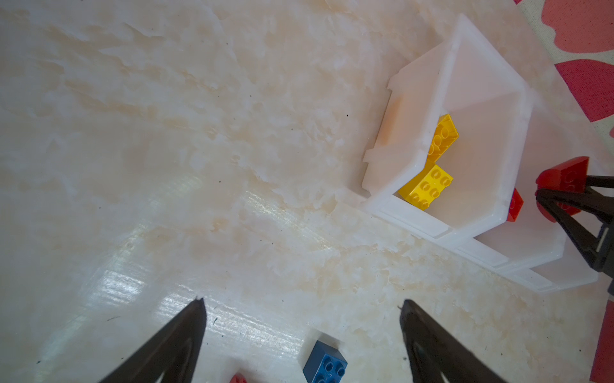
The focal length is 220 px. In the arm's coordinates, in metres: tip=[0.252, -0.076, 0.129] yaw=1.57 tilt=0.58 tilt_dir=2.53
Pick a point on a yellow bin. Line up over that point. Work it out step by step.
Yellow bin: pixel (465, 49)
Going straight down, the gripper lands at: (256, 244)
Error right in the picture ≈ 0.193 m
Error up in the picture ≈ 0.176 m
Picture right, in the arm's axes = (cos(yaw), sin(yaw)) = (cos(1.57), sin(1.57)) = (0.001, 1.000)
Picture up, in the arm's axes = (-sin(yaw), cos(yaw)) = (-1.000, 0.001)
Move = error right * picture right + error up * picture up = 0.193 * (0.001, 1.000) + 0.176 * (-1.000, 0.001) = (-0.176, 0.193) m
Target = tip + move = (0.252, -0.076) + (-0.176, 0.193) = (0.076, 0.117) m
Distance to move = sqrt((-0.176)^2 + 0.193^2) = 0.261 m
Already lined up (within 0.02 m)? 0.261 >= 0.02, so no
